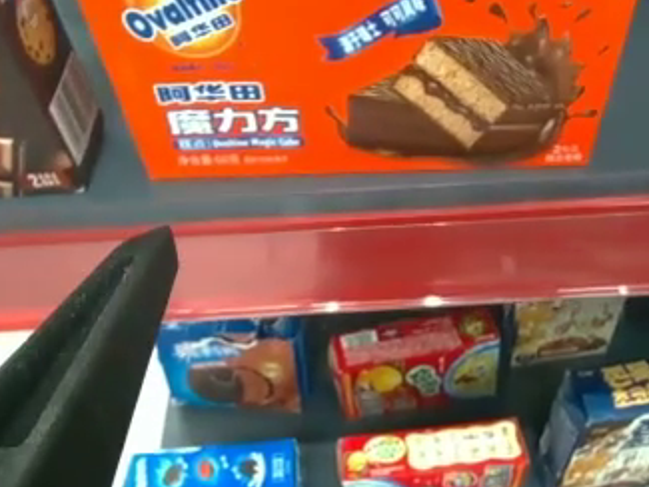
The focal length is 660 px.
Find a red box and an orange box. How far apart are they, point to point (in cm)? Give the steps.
Red box: at (438, 468), depth ~ 52.5 cm
Orange box: at (398, 46), depth ~ 21.0 cm
Gap in the image plane ~ 22.5 cm
Depth gap = 52.5 - 21.0 = 31.5 cm
Total distance = sqrt(gap in the image plane**2 + depth gap**2) = sqrt(22.5**2 + 31.5**2) = 38.7 cm
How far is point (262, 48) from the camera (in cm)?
21.0
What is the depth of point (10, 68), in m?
0.209
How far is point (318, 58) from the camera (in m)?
0.214
